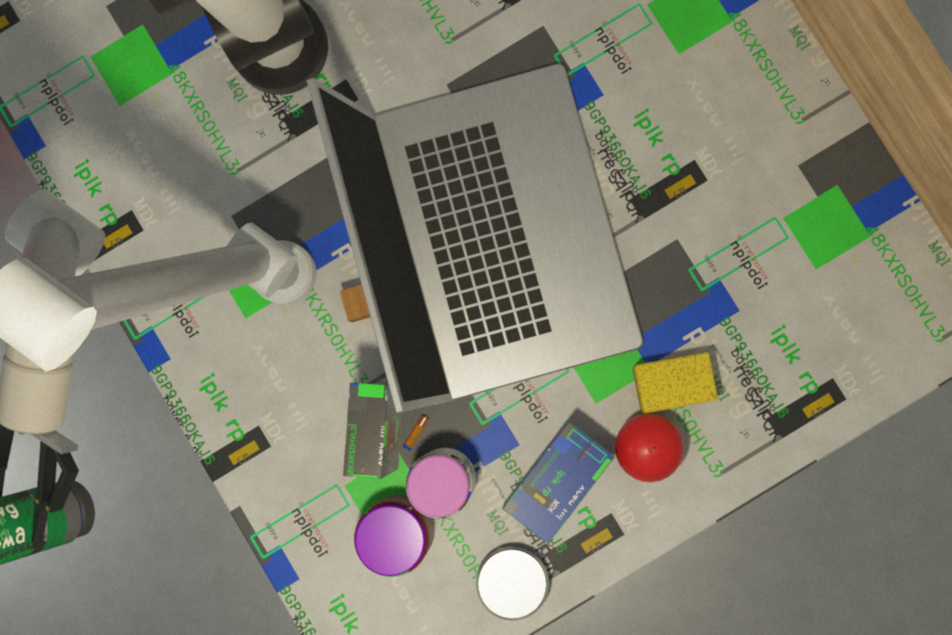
Question: What's the difference between how far the laptop at 478,236 is and how far the jar at 56,526 is from the camera?
Answer: Roughly 0.30 metres.

Question: Measure the battery at 416,433 to the jar at 56,526, straight line.
Answer: 0.44 metres or so.

Question: Roughly how far is the can at 512,582 from the laptop at 478,236 in the actual scene?
Answer: roughly 0.41 metres

Question: How far off is the can at 512,582 from whoever took this picture?
Answer: Looks like 1.42 metres.

Question: What depth would a depth sensor at the camera report for the spot at pixel 100,59?
Answer: Looks like 1.51 metres.

Question: Compared with the spot at pixel 405,295, is the spot at pixel 24,440 farther from the camera?
Answer: Yes.

Question: hey which is further back, the battery at 416,433 or the spot at pixel 329,145
Answer: The battery at 416,433 is farther.

